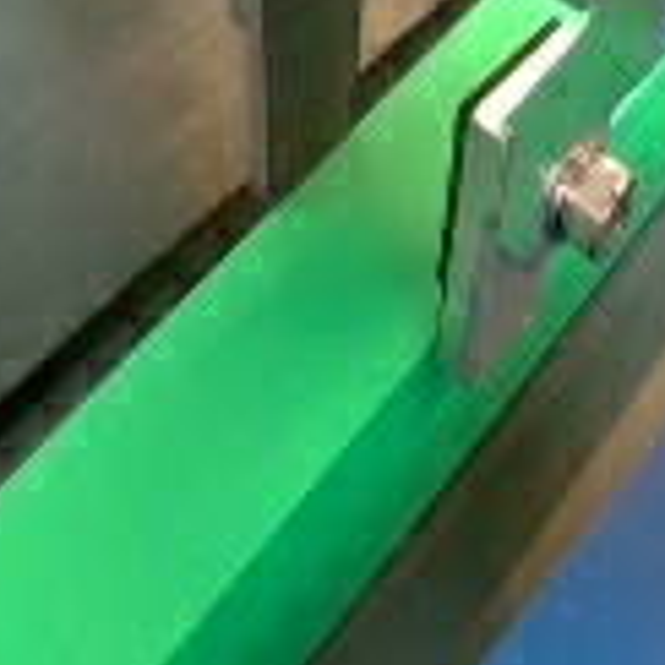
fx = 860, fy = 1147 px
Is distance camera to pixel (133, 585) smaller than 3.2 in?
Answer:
no
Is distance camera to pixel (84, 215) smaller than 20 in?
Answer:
yes
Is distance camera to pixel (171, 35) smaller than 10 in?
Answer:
yes
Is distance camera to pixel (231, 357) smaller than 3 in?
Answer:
no
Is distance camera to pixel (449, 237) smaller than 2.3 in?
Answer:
no
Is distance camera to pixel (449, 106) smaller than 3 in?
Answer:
no
